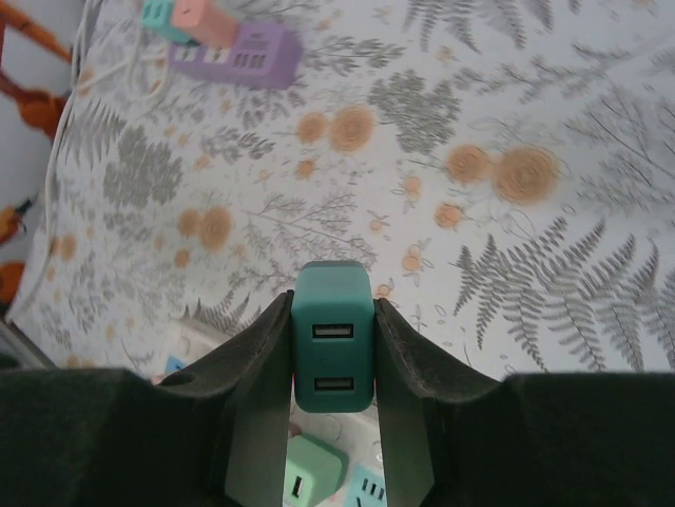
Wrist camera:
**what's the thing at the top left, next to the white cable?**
a purple block with pink and teal blocks on it

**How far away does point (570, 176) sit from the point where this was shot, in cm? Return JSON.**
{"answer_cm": 26.5}

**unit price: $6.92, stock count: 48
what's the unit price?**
$6.92

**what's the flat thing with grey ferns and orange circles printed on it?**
a patterned tablecloth

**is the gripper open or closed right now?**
it's closed on a teal block.

